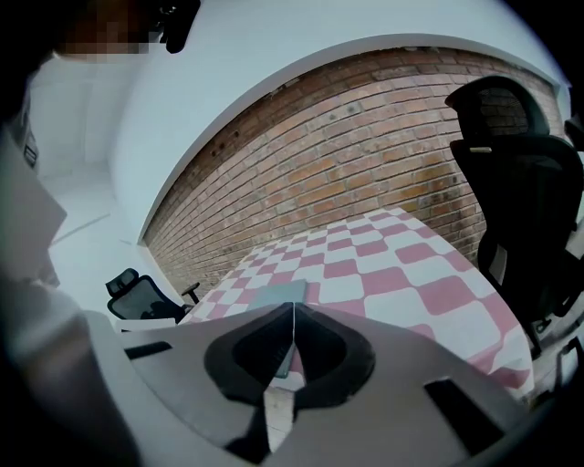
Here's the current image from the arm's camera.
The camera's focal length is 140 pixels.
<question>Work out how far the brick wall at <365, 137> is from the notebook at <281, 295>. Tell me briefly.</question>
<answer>The distance is about 647 millimeters.</answer>
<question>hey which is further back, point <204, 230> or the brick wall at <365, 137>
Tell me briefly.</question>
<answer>point <204, 230></answer>
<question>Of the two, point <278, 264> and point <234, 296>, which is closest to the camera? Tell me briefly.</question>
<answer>Pretty sure it's point <234, 296>.</answer>
